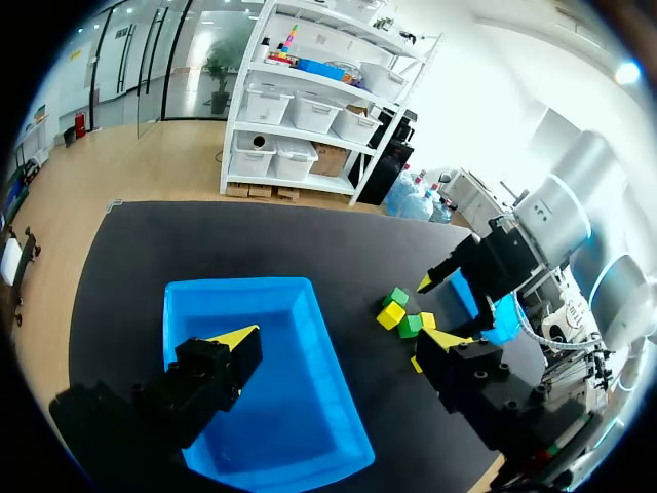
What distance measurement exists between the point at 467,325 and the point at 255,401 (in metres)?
0.285

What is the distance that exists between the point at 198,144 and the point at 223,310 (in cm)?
228.1

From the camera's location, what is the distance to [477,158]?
2.655 meters

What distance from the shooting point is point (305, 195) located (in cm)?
172.1

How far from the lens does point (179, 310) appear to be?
0.652 ft

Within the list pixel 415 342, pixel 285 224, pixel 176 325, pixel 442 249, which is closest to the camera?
pixel 176 325

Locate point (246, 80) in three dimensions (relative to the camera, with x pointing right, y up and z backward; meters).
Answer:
(-0.655, 1.219, -1.084)

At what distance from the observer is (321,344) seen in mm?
218

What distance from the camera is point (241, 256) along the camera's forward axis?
0.315m

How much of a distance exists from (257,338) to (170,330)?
14.0 cm

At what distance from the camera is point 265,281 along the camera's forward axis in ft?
0.758

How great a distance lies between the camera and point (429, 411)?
0.251 meters

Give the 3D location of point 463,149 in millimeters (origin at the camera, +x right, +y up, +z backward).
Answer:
(1796, 1459, -2482)

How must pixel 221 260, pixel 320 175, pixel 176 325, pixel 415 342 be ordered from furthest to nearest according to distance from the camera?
pixel 320 175, pixel 415 342, pixel 221 260, pixel 176 325

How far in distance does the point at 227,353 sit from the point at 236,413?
0.190 meters

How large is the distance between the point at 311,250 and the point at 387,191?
5.775 feet

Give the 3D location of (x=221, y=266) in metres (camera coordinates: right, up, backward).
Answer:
(-0.174, -0.023, -0.288)

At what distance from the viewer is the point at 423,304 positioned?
0.405 meters

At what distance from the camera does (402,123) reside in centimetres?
155.0

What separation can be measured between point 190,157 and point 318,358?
2098 millimetres

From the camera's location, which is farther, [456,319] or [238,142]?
[238,142]

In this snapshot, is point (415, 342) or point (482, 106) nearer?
point (415, 342)
